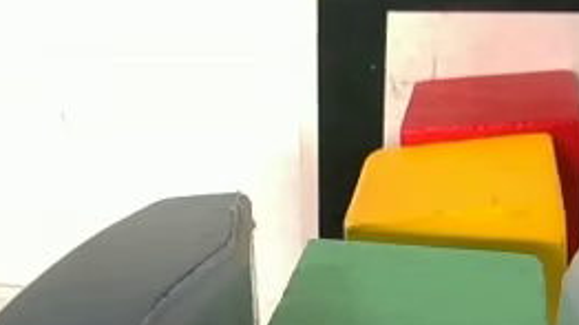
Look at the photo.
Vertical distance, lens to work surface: 22.9 cm.
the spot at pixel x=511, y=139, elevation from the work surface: 4.3 cm.
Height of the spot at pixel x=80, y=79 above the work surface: 0.0 cm.
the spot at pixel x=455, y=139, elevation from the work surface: 4.1 cm.
